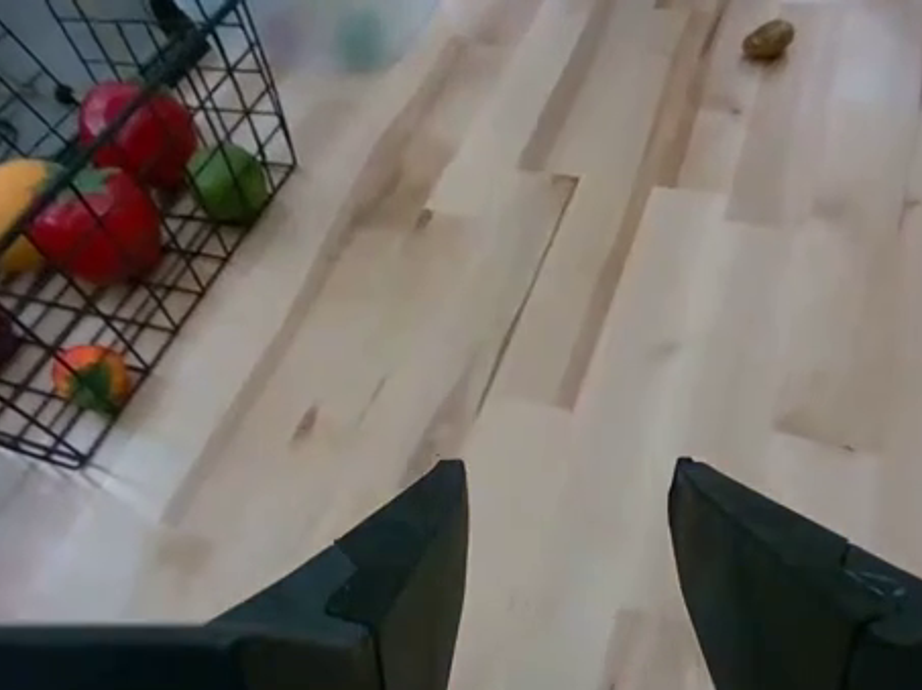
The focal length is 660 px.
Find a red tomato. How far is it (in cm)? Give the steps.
Position in the image: (94, 233)
Edge pixels: (67, 272), (144, 191)
Size in the image = √((144 - 67)² + (272 - 191)²) = 112 px
True size ≈ 6.5 cm
Depth = focal length · true size / size in the image = 660 · 6.5 / 112 = 38.3 cm
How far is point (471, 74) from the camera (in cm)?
47.5
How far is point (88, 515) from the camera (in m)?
0.324
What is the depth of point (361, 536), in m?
0.077
